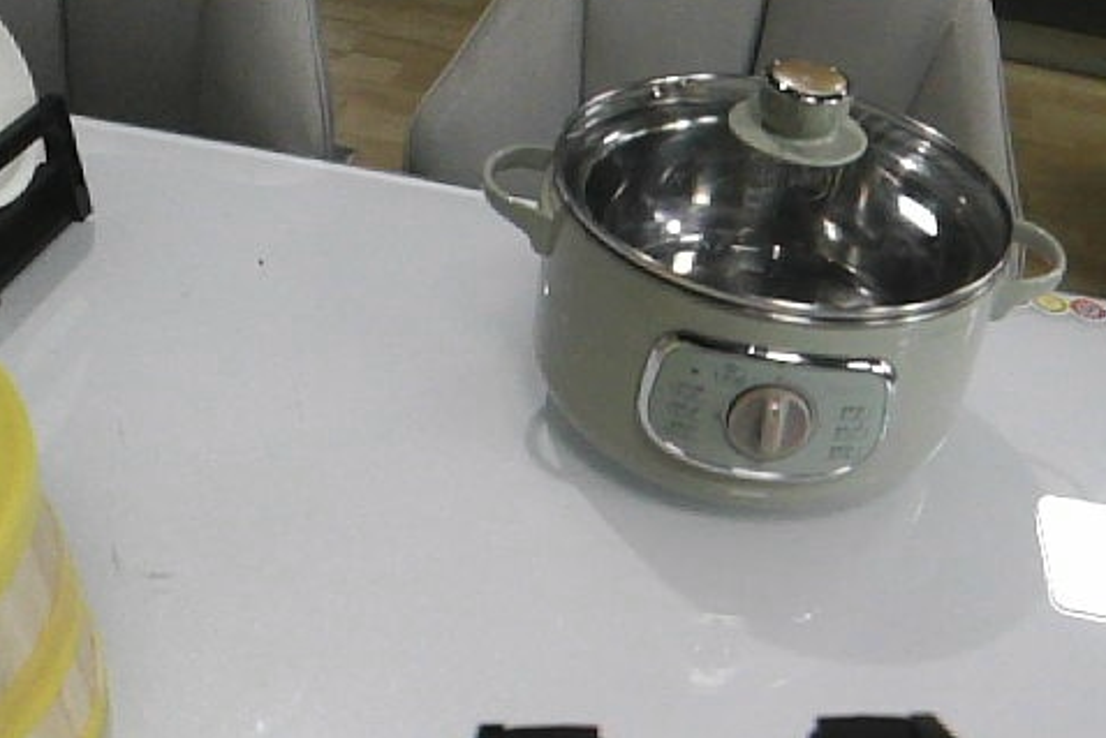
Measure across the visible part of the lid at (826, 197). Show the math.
True size ~ 23.3 cm
Edge pixels: (569, 129), (1007, 245)
Size in pixels = sqrt((1007 - 569)**2 + (245 - 129)**2) = 453 px
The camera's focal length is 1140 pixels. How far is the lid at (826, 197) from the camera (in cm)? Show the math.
Distance from the camera = focal length * true size / size in pixels = 1140 * 23.3 / 453 = 58.6 cm
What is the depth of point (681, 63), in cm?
91.0
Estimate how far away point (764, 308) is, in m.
0.51
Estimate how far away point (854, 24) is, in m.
0.89
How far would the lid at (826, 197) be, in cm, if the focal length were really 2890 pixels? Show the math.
Distance from the camera = focal length * true size / size in pixels = 2890 * 23.3 / 453 = 148.6 cm
